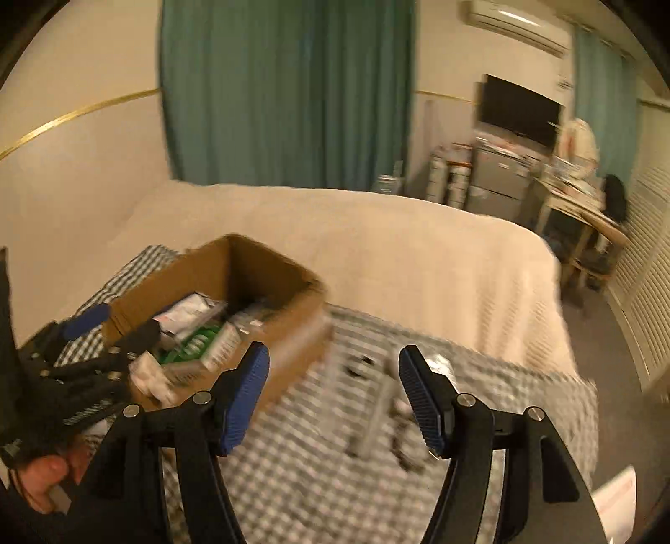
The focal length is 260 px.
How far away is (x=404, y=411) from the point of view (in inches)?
12.33

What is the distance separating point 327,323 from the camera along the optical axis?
32.2cm

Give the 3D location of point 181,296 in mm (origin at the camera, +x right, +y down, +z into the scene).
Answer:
(-250, 28, 367)

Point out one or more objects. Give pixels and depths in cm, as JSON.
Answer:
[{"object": "checked cloth", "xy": [302, 469], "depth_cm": 25.3}, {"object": "cream blanket", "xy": [377, 243], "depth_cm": 51.2}, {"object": "brown cardboard box", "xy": [285, 335], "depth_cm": 26.0}, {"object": "green box", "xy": [189, 347], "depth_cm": 28.0}]

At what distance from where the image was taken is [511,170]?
139.8cm

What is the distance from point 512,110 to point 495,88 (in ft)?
0.724

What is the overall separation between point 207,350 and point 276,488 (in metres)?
0.192

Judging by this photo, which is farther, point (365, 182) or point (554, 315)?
point (365, 182)

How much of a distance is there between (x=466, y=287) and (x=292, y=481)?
0.440 m

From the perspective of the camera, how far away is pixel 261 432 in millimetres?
282

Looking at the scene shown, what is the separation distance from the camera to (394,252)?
0.500 metres

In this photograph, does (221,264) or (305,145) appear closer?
(221,264)

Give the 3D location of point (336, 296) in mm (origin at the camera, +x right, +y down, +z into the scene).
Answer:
(1, 30, 460)

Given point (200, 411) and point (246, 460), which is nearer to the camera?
point (200, 411)

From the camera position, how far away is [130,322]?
0.300 m

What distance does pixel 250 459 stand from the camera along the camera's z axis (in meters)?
0.252

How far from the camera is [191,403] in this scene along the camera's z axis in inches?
2.89

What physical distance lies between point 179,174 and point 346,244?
96.7 centimetres
